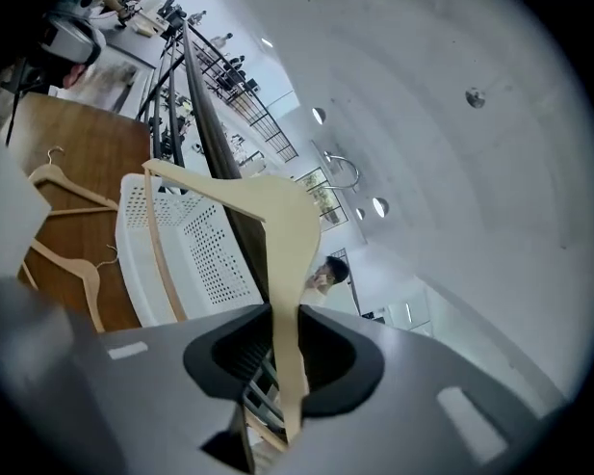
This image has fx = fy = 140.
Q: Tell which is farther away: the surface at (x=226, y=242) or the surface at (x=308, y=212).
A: The surface at (x=226, y=242), by depth.
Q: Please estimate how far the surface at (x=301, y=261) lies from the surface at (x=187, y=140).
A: About 231.6 in.
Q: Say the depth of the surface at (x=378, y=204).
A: 122.0 in.
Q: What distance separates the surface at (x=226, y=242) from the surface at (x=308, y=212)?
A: Around 13.5 in, point to point.
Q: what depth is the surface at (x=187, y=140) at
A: The depth is 136.6 in.
